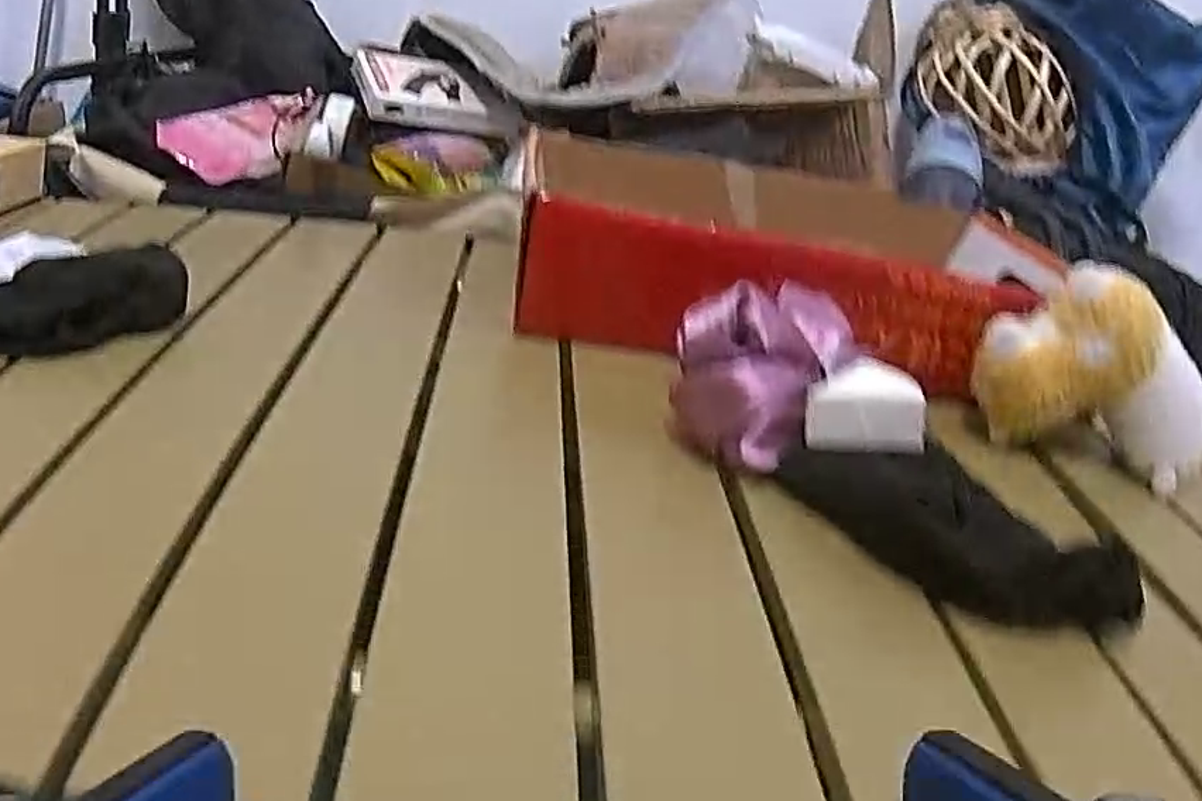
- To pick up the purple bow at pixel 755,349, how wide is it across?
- 5.7 cm
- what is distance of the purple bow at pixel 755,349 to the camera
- 39.8 cm
